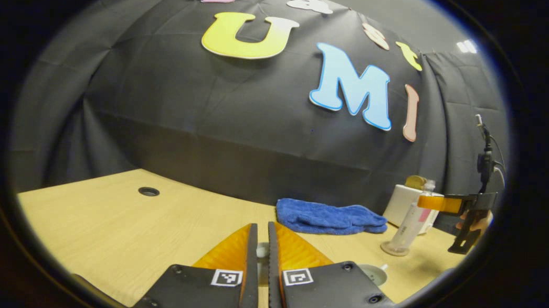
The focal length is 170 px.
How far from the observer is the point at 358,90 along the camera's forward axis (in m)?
0.534

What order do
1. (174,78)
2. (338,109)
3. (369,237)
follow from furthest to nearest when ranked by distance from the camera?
(338,109), (174,78), (369,237)

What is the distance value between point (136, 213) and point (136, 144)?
337 mm

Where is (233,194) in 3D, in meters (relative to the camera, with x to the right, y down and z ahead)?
(-0.125, 0.143, 0.498)

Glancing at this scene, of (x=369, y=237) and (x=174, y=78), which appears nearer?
(x=369, y=237)

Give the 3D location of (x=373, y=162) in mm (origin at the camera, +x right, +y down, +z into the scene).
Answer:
(376, 35, 556)

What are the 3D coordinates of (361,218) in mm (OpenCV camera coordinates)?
(271, 224, 431)

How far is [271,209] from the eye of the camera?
48.0 cm

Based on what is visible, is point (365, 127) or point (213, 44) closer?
point (213, 44)

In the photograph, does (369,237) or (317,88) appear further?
(317,88)

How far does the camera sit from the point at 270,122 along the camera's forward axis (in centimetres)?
49.5

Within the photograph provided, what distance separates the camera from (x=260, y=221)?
372 millimetres

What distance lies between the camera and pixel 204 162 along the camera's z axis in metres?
0.475

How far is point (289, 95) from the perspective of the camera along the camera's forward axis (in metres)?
0.500

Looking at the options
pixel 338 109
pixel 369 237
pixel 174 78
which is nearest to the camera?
pixel 369 237

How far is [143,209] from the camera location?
0.777 feet

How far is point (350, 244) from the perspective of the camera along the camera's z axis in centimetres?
31.6

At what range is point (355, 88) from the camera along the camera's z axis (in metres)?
0.532

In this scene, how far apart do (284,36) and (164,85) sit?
1.560 ft

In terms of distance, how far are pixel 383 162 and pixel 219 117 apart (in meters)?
0.629

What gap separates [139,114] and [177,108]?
14.5 centimetres

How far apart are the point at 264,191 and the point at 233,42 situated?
580mm

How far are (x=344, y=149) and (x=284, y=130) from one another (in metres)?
0.219
